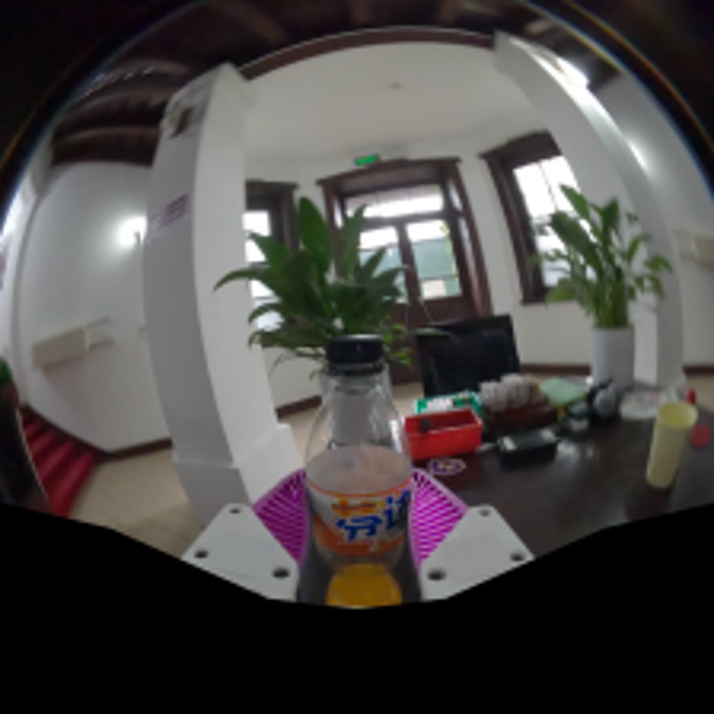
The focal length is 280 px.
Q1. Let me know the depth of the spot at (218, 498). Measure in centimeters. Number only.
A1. 116.6

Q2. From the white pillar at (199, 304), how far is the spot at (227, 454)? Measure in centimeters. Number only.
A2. 68.8

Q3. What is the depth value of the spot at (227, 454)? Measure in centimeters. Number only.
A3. 113.4

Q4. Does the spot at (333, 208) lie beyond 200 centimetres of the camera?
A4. yep

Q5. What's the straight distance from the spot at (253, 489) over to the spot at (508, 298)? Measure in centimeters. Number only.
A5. 341.4

